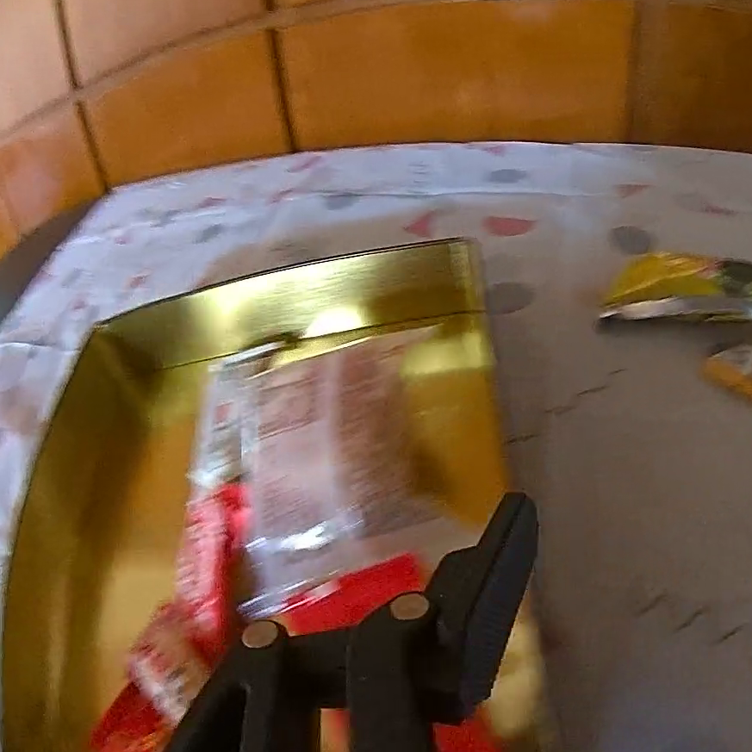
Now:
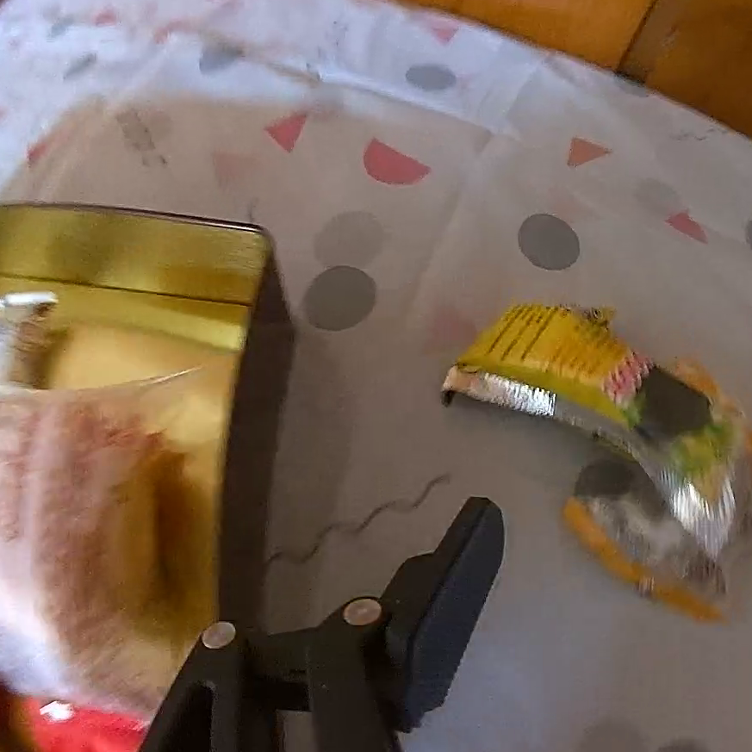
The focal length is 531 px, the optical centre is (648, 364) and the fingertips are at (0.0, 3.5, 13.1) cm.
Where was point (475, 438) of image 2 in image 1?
[631, 345]
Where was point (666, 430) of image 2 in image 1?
[744, 281]
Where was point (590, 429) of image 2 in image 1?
[702, 307]
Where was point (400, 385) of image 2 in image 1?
[570, 330]
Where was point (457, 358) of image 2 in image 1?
[604, 302]
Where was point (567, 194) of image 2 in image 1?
[630, 213]
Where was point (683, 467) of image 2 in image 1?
out of view
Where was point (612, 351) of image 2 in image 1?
[697, 259]
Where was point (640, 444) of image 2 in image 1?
[734, 301]
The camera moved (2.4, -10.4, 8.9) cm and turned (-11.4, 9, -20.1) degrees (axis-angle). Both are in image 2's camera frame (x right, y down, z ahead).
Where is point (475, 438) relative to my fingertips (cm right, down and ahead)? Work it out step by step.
Same point in image 1: (631, 345)
Lens distortion: small
Without the rotation = (631, 345) rotated by (11.4, -9, 20.1) degrees = (573, 218)
Parallax in y = 218 - 438 = -220 px
Pixels from centre = 218 - 364 = -146 px
Depth = (focal length × move down - pixels from centre × move ahead) / parallax = (531 × (-10.4) - (-146) × 8.9) / (-220) = (-5522.4 - (-1299.4)) / (-220) = -4223 / (-220) = 19.2 cm
Right of the camera ≈ -6.5 cm
Down from the camera ≈ 2.8 cm
From the fingertips = (right, down, depth) - fingertips = (-6.5, 2.8, 19.2) - (0.0, 3.5, 13.1) = (-6.5, -0.7, 6.1) cm
Between the fingers? no
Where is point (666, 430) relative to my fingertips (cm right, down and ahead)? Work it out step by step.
Same point in image 1: (744, 281)
Lens distortion: small
Without the rotation = (744, 281) rotated by (11.4, -9, 20.1) degrees = (705, 198)
Parallax in y = 198 - 430 = -232 px
Pixels from centre = 198 - 364 = -166 px
Depth = (focal length × move down - pixels from centre × move ahead) / parallax = (531 × (-10.4) - (-166) × 8.9) / (-232) = (-5522.4 - (-1477.4)) / (-232) = -4045 / (-232) = 17.4 cm
Right of the camera = (x - centre x) × depth / focal length = (666 - 648) × 17.4 / 531 = 0.6 cm
Down from the camera = (y - centre y) × depth / focal length = (430 - 364) × 17.4 / 531 = 2.2 cm
From the fingertips = (right, down, depth) - fingertips = (0.6, 2.2, 17.4) - (0.0, 3.5, 13.1) = (0.6, -1.3, 4.3) cm
Between the fingers? no
